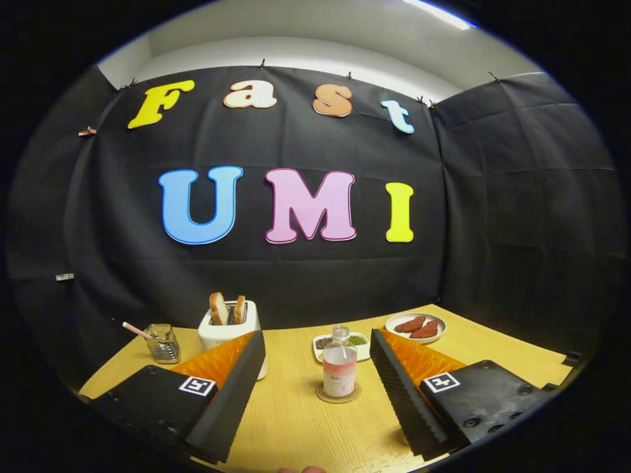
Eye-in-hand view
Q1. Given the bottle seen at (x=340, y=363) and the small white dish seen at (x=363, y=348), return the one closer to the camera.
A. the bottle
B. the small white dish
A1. A

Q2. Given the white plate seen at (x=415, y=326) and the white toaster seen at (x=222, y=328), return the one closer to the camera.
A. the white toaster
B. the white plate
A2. A

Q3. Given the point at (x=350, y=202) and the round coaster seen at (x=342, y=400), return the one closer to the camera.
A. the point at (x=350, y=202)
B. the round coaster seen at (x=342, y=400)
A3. B

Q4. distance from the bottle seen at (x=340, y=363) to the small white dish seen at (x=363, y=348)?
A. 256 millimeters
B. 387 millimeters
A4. A

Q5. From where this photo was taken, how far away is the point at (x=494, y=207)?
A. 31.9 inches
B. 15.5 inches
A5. A

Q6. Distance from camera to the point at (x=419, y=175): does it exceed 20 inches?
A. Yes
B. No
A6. A

